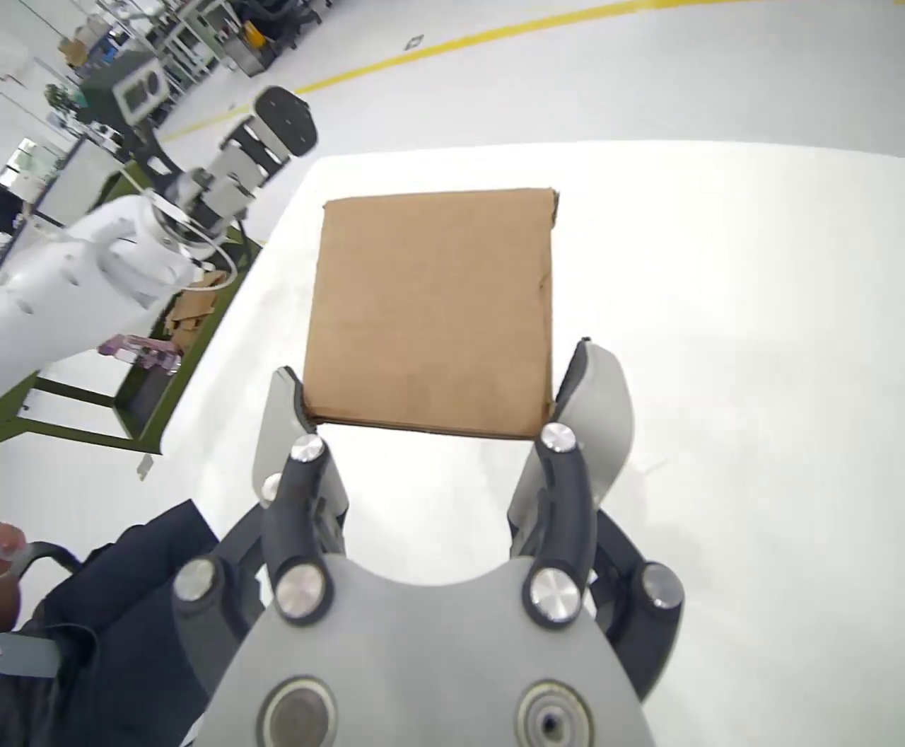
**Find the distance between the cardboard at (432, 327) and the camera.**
9.8cm

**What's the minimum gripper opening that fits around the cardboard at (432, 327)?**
7.3cm

